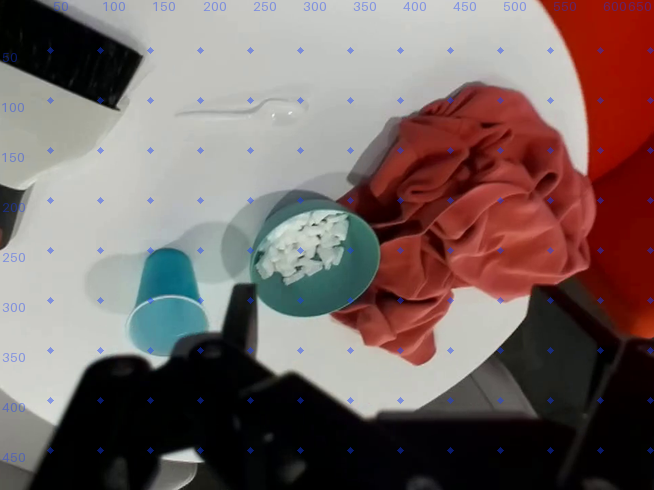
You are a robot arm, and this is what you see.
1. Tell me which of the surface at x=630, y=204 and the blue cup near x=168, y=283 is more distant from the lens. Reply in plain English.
The surface at x=630, y=204 is further.
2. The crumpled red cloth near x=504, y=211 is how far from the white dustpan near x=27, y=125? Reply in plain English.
Around 55.9 centimeters.
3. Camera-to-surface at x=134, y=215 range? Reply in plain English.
It's about 59.4 centimeters away.
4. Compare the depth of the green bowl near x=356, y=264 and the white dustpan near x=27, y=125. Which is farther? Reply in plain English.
The green bowl is further away.
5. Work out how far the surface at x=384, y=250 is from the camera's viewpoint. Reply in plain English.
Somewhere near 66.1 centimeters.
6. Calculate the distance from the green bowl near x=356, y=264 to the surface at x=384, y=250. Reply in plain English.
Best guess: 4.6 centimeters.
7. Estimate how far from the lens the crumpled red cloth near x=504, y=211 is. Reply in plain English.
Depth: 65.8 centimeters.
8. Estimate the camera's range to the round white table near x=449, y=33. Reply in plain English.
Maybe 57.6 centimeters.
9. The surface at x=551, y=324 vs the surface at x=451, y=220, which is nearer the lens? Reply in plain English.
Pretty sure it's the surface at x=551, y=324.
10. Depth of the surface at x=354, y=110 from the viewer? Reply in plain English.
Somewhere near 59.5 centimeters.
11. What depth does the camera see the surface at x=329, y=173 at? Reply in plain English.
Estimated at 63.4 centimeters.
